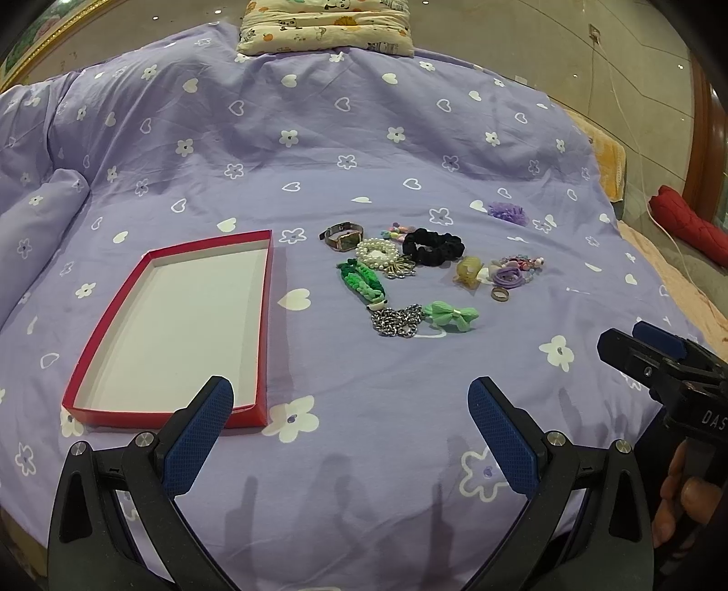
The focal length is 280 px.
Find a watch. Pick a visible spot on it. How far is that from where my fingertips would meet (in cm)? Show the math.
Where the fingertips would meet: at (350, 372), depth: about 13.1 cm
Watch: at (347, 241), depth: about 38.1 cm
Forward = object depth - fingertip depth = 38.1 - 13.1 = 25.0 cm
Right of the fingertips: about -0.5 cm
Down from the fingertips: about -11.5 cm
Total distance = sqrt(forward^2 + right^2 + down^2) = sqrt(25.0^2 + (-0.5)^2 + (-11.5)^2) = 27.5 cm
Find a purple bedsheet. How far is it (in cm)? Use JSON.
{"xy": [372, 483], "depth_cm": 14.2}
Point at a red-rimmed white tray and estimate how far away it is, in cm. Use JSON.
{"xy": [188, 317], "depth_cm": 28.0}
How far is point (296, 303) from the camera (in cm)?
29.5
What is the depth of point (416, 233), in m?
0.36
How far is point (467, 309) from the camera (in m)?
0.25
